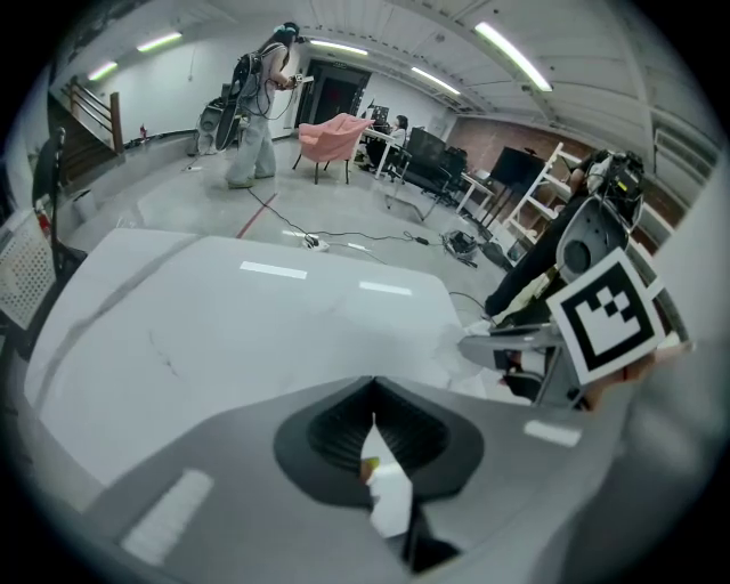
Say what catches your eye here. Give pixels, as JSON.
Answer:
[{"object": "scrap", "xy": [386, 496]}]

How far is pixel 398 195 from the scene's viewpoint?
7.742ft

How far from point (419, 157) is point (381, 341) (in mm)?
2163

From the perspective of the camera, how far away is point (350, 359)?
0.806 ft

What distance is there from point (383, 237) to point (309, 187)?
3.351 ft

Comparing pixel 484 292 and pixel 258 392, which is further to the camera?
pixel 484 292

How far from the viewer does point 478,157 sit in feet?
10.383

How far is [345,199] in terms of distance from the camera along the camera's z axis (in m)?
1.653

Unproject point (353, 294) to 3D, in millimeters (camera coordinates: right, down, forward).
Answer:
(-33, 6, 323)

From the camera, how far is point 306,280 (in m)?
0.308

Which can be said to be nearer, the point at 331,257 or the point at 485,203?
the point at 331,257

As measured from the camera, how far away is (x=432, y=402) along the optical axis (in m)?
0.072

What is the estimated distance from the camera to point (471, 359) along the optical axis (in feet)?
0.558

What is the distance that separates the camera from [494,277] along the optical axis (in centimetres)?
172.5

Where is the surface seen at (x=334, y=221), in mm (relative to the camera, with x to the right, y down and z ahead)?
(-286, -559, 1297)

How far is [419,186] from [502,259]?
59.74 inches

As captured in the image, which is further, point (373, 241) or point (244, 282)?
point (373, 241)

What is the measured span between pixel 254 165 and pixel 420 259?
1838mm
